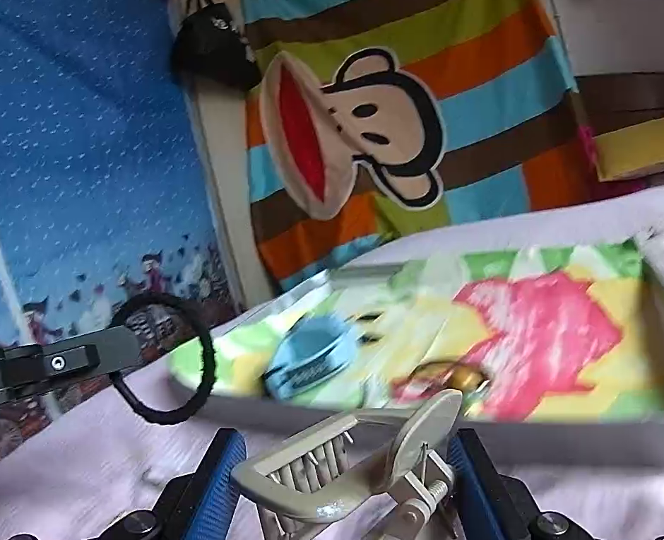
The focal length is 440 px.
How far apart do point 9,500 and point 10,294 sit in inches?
27.39

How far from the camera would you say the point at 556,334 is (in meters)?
0.293

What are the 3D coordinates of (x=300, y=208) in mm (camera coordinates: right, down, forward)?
(-109, -214, 1506)

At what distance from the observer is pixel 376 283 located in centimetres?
46.6

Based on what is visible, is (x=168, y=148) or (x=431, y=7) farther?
(x=431, y=7)

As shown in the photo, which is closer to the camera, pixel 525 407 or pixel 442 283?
pixel 525 407

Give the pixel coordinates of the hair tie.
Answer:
(169, 370)

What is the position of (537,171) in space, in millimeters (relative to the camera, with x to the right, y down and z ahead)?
(682, -349, 1323)

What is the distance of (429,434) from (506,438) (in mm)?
103

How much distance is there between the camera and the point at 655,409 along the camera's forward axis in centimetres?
18.0

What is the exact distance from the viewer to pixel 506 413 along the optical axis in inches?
8.73

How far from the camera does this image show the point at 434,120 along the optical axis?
5.001ft

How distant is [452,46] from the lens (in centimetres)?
148.4

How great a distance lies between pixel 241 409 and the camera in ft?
0.857

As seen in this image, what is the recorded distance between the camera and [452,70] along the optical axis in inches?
58.74

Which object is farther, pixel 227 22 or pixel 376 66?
pixel 376 66

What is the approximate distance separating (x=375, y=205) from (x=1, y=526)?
4.424ft

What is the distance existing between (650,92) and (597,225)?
1347 millimetres
